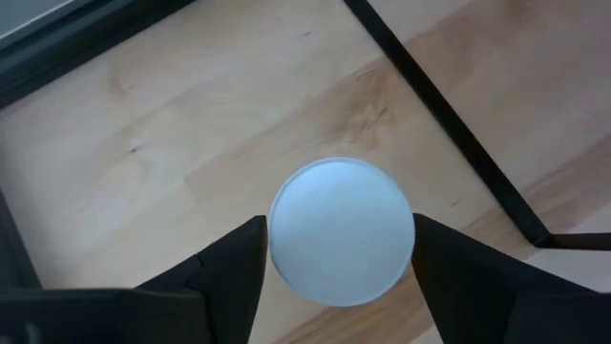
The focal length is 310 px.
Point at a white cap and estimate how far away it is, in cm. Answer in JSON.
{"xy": [342, 234], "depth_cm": 9.4}
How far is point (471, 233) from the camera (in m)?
0.162
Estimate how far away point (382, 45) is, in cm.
18.4
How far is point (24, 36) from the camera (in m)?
0.167
